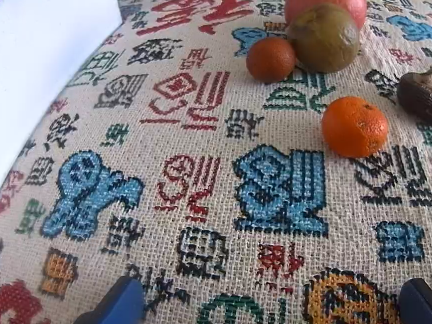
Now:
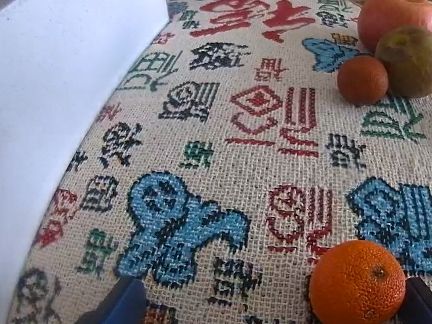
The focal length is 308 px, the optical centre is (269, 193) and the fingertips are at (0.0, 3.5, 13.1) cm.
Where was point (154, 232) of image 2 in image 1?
[72, 198]
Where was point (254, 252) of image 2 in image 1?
[143, 212]
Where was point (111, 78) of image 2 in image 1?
[61, 76]
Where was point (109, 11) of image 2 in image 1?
[59, 19]
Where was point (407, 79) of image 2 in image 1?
[315, 54]
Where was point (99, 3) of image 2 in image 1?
[50, 12]
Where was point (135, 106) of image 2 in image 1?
[78, 99]
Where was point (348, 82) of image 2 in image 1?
[253, 61]
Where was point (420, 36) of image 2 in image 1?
[325, 11]
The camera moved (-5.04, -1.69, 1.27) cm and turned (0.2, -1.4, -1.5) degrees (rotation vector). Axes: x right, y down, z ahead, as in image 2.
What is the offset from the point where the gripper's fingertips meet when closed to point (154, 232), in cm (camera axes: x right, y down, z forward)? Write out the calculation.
Match in image 1: (72, 198)
Lens distortion: too large to triangulate
Estimated depth: about 13.0 cm
Right of the camera: about -5.1 cm
Down from the camera: about 1.7 cm
From the fingertips = (right, down, depth) - fingertips = (-5.1, 1.7, 13.0) - (0.0, 3.5, 13.1) = (-5.1, -1.8, -0.1) cm
Between the fingers? no
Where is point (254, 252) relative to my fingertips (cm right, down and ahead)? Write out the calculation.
Match in image 1: (143, 212)
Lens distortion: too large to triangulate
Estimated depth: about 12.5 cm
Right of the camera = (x - centre x) * depth / focal length = (254 - 269) * 12.5 / 308 = -0.6 cm
Down from the camera = (y - centre y) * depth / focal length = (252 - 193) * 12.5 / 308 = 2.4 cm
From the fingertips = (right, down, depth) - fingertips = (-0.6, 2.4, 12.5) - (0.0, 3.5, 13.1) = (-0.6, -1.1, -0.6) cm
Between the fingers? maybe
